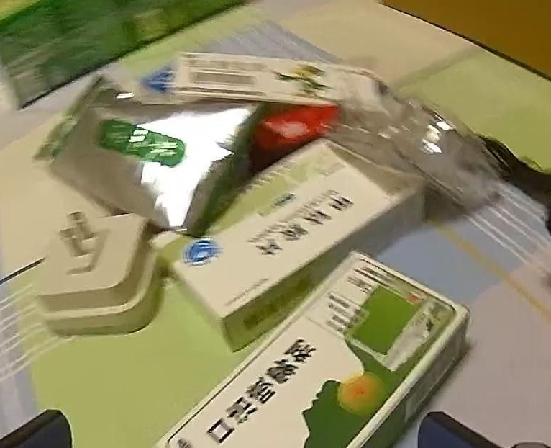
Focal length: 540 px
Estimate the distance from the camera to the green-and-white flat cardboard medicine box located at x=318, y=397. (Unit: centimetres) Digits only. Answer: 17.7
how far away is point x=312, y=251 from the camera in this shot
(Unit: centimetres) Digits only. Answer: 23.9
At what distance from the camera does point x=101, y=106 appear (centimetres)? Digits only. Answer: 31.1
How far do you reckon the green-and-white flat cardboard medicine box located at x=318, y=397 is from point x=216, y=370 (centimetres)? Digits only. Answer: 6.7
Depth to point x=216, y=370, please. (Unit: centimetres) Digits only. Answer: 22.9
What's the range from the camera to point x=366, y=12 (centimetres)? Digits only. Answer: 48.6
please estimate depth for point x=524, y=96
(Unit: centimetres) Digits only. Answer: 35.0
